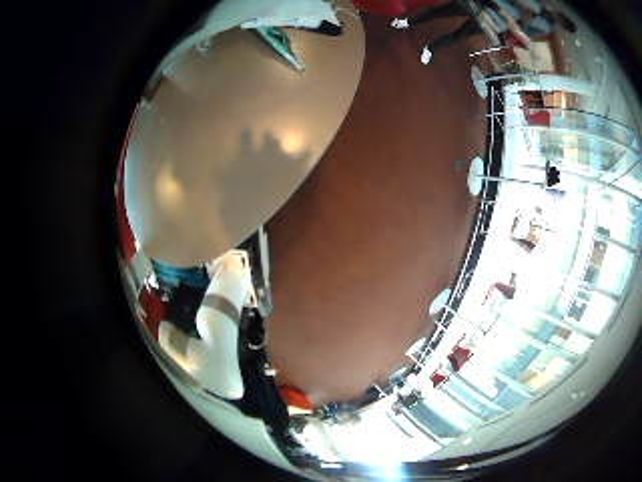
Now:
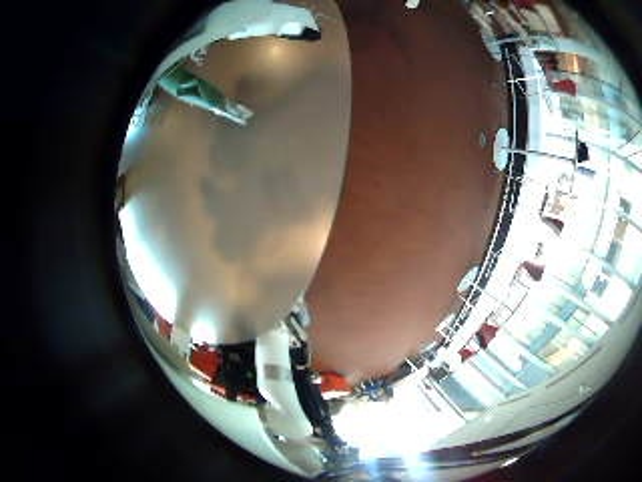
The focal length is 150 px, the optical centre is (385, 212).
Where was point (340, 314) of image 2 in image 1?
[305, 319]
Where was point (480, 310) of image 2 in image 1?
[452, 332]
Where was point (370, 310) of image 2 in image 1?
[337, 320]
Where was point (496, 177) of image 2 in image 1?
[470, 201]
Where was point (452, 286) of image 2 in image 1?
[424, 307]
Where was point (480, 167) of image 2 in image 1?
[455, 190]
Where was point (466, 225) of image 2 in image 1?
[439, 244]
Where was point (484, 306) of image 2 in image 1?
[457, 328]
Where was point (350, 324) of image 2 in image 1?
[315, 333]
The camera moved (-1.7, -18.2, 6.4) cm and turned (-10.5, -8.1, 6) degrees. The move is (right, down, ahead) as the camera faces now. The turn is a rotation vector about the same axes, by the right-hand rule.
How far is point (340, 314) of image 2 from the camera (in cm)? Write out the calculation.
Same point in image 1: (305, 319)
Lens distortion: too large to triangulate
Depth ≈ 126.8 cm
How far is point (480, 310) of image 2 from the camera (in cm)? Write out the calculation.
Same point in image 1: (452, 332)
Lens distortion: too large to triangulate
Depth ≈ 251.9 cm
